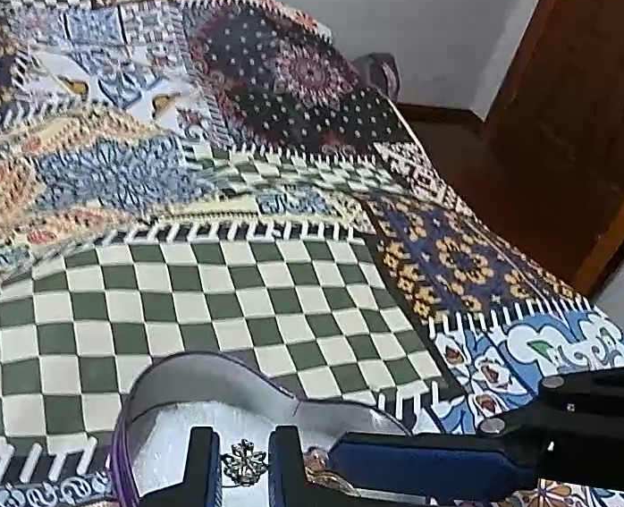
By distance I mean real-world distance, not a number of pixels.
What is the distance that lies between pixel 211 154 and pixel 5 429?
0.279 m

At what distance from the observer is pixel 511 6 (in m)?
1.940

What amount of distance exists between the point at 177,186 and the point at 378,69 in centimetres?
135.2

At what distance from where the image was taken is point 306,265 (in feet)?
0.895

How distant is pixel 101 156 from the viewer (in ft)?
1.227

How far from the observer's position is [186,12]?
2.065 feet

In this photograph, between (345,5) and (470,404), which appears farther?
(345,5)

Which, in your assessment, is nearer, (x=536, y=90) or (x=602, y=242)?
(x=602, y=242)

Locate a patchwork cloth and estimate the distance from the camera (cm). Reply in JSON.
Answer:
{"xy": [212, 302], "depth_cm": 23.6}

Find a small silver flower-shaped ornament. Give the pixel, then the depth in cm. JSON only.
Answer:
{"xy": [245, 464], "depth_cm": 16.8}

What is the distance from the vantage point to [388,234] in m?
0.331

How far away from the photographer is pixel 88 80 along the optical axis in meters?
0.470

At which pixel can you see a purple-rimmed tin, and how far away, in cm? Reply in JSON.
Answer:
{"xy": [158, 383], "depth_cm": 16.7}

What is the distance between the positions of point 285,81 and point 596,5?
1.646 meters

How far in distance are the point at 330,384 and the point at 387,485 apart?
8.3 cm

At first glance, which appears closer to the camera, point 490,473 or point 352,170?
point 490,473

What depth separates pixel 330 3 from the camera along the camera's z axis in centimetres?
158.0

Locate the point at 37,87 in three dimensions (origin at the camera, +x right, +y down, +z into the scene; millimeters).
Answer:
(-240, -155, 433)

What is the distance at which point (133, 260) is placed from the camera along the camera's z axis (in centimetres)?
23.1

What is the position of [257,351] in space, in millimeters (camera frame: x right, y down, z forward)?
(-23, 41, 228)
